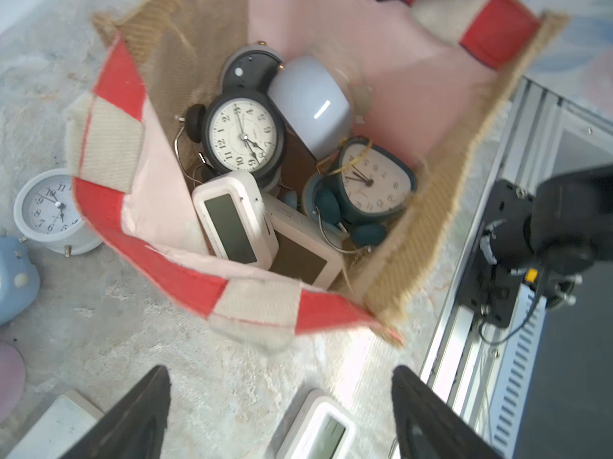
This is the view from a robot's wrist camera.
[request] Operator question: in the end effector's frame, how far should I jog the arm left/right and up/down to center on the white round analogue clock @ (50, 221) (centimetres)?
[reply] 26 left; 4 down
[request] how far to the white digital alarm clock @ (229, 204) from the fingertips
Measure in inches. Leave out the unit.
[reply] 6
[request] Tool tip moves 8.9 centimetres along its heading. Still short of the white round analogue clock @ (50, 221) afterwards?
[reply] yes
